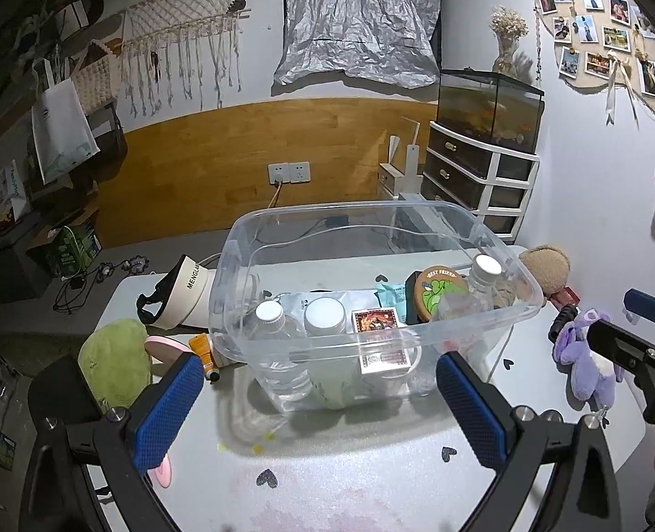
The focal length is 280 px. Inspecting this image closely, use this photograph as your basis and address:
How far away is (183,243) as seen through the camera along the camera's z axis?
1.122 meters

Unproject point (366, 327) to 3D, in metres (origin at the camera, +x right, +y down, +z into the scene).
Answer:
(0.050, 0.077, 0.340)

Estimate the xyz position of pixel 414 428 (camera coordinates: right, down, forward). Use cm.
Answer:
(13.0, 23.5, 34.4)

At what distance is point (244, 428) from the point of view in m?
0.344

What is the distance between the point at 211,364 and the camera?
408mm

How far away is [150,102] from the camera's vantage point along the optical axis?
0.822m

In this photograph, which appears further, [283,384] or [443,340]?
[283,384]

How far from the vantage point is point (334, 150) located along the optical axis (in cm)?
107.9

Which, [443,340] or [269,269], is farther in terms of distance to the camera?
[269,269]

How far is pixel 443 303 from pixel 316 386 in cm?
17.9

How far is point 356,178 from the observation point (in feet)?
3.802

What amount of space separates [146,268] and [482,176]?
4.063 feet

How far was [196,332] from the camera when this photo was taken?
48.4 centimetres

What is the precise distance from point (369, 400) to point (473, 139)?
27.52 inches

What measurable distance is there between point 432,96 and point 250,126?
77.2 centimetres

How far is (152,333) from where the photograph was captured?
47.3 centimetres

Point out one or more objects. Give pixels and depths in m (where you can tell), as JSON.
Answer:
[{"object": "visor cap", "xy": [184, 291], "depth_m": 0.458}, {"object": "clear plastic bin", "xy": [275, 236]}, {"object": "orange tube", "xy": [202, 350]}, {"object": "green plush", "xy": [114, 363], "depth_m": 0.308}]

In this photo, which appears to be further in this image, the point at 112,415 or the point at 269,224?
the point at 269,224
